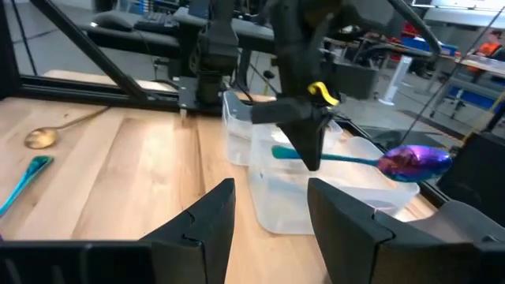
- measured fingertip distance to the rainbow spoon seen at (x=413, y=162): 191 mm
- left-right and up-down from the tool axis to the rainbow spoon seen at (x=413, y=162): Right 141 mm, down 45 mm
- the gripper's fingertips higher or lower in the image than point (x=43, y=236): Higher
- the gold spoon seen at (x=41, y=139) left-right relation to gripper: Left
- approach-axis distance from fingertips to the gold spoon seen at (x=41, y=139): 244 mm
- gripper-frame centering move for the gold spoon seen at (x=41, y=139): Left 311 mm, down 66 mm
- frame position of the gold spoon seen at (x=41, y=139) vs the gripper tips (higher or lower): Higher
